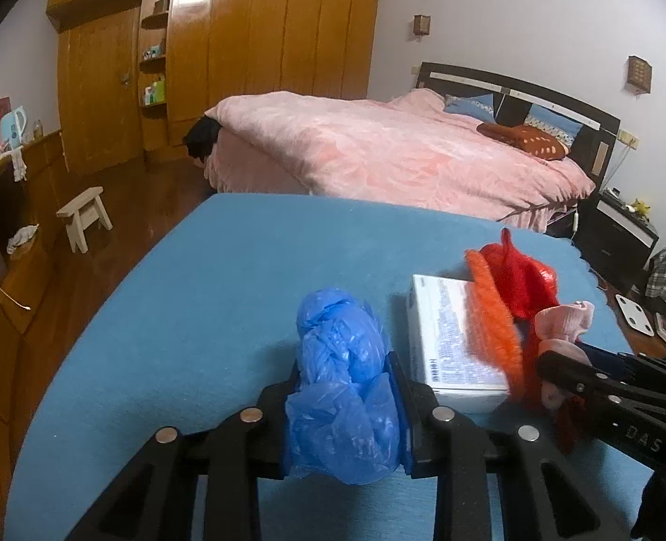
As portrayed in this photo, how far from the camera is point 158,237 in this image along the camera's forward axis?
1286 mm

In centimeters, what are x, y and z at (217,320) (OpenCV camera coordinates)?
(-9.1, 3.8, 21.1)

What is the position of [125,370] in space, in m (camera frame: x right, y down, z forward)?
(-0.155, 0.071, 0.162)

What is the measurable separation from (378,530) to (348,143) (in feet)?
1.913

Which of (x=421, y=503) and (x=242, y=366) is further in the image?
(x=242, y=366)

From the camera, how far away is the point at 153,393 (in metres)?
0.153

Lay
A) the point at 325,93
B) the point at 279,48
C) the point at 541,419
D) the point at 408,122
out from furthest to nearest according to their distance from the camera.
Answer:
the point at 325,93, the point at 279,48, the point at 408,122, the point at 541,419

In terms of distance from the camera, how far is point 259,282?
0.249 m

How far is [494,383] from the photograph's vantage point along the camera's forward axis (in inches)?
5.60

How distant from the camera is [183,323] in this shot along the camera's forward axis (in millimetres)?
205

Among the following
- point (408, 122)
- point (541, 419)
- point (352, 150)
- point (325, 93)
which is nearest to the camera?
point (541, 419)

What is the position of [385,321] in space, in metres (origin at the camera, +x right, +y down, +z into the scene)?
(0.041, 0.040, 0.220)

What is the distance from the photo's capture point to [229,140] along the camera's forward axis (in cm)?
111.6

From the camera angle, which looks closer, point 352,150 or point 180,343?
point 180,343

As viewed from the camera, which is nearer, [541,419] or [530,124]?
[541,419]

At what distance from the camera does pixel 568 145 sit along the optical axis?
128.6 cm

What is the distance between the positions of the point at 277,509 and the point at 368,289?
0.616 feet

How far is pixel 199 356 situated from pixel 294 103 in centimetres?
146.0

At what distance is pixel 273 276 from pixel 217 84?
9.340ft

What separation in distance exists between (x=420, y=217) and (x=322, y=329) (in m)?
0.313

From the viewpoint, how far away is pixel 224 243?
29.8 centimetres

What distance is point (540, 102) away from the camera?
1451mm

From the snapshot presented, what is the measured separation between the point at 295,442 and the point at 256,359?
12.0 cm
